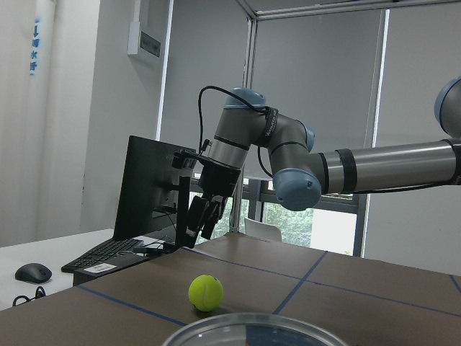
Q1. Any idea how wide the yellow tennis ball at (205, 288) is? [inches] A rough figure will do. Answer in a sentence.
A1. Width-wise, the yellow tennis ball at (205, 288) comes in at 3 in.

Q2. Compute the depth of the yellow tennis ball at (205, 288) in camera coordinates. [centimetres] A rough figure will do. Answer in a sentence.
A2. The distance from the camera to the yellow tennis ball at (205, 288) is 64 cm.

